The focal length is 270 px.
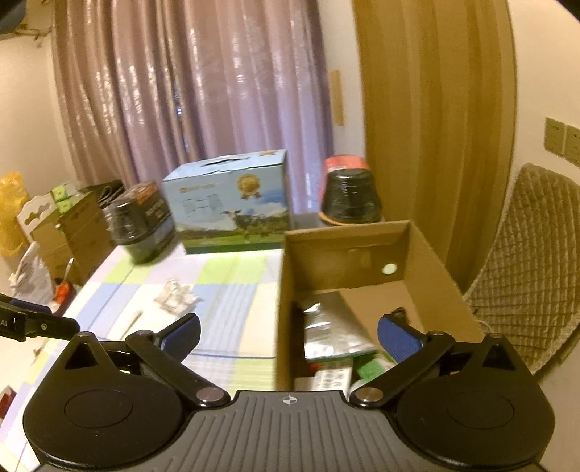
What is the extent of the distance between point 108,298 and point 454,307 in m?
0.663

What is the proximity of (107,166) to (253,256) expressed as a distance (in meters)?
1.548

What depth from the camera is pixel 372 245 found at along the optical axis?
1.378 feet

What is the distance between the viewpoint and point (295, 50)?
3.557 ft

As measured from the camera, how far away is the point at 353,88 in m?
0.641

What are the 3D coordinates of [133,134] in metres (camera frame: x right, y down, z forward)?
(-0.915, -0.701, 1.334)

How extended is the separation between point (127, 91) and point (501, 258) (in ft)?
6.368

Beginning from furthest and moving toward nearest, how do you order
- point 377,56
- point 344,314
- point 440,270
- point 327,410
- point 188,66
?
point 188,66
point 377,56
point 344,314
point 440,270
point 327,410

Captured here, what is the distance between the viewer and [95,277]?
24.10 inches

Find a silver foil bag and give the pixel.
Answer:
[326, 333]

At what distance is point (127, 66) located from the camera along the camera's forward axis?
111.0 centimetres

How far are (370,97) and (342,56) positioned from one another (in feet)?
0.945

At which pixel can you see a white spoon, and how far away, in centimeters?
(132, 320), 45.9 centimeters

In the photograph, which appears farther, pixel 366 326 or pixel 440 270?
pixel 366 326

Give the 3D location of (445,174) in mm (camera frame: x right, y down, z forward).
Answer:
(452, -222, 661)

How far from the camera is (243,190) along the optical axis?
533mm

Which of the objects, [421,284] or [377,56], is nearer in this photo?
[421,284]

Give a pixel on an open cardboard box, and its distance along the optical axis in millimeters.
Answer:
(431, 268), 341 millimeters

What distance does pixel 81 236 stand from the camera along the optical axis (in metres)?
1.066

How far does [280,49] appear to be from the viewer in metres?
1.090

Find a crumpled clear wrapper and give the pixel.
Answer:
[175, 296]
